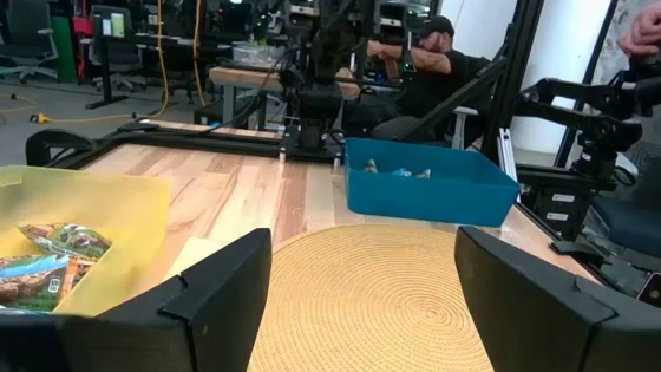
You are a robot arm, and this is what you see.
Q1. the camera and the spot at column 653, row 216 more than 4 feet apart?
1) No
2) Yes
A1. 2)

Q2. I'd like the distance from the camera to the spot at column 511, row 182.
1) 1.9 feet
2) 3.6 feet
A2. 1)

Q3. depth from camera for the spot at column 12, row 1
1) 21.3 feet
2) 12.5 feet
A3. 2)

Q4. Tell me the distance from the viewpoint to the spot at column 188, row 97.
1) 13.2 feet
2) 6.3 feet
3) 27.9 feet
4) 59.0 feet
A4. 1)

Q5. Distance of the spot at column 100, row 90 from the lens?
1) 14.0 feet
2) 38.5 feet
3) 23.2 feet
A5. 1)

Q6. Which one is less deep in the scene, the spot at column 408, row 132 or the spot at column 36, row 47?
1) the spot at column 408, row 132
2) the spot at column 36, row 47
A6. 1)

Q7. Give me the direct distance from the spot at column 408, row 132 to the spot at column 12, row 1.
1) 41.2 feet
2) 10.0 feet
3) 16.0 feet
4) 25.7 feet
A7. 3)

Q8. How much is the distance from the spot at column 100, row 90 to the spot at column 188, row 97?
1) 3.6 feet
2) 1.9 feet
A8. 1)

